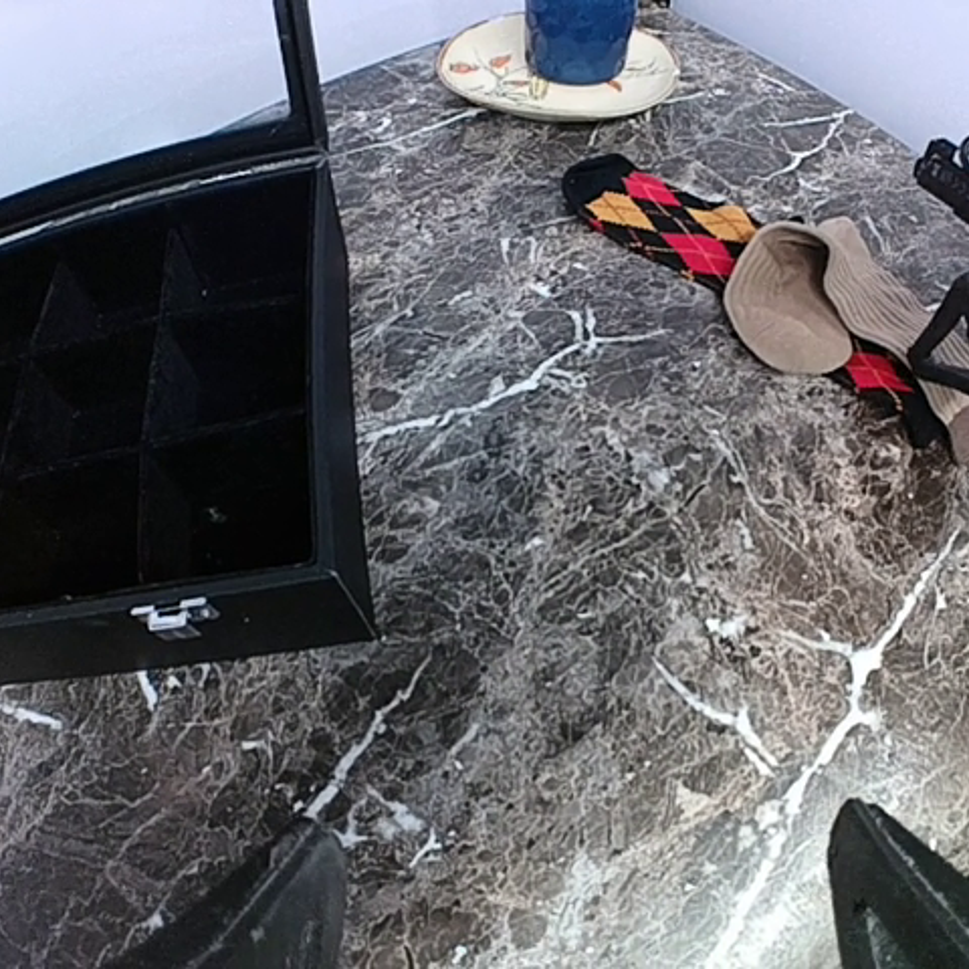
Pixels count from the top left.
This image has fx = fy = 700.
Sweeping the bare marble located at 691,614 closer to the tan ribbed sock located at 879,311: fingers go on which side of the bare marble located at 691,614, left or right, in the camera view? left
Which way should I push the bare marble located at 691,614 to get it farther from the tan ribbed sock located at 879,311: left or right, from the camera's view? left
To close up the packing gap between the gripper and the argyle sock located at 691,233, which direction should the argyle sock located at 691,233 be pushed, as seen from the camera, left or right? left
